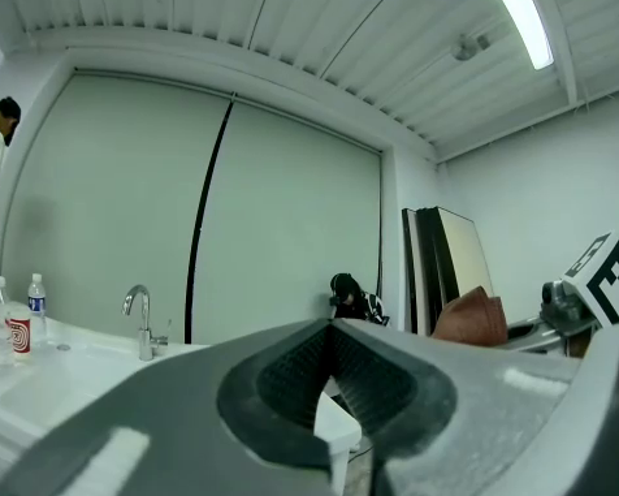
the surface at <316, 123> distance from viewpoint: 1.72 metres
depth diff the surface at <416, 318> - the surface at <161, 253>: 0.46 metres
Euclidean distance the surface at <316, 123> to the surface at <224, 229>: 1.36 metres
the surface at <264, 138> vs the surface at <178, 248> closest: the surface at <178, 248>
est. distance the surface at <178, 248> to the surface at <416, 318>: 2.00 metres
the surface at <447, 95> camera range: 1.32 metres
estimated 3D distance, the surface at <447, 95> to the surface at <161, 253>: 2.84 metres
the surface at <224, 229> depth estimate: 1.35 metres
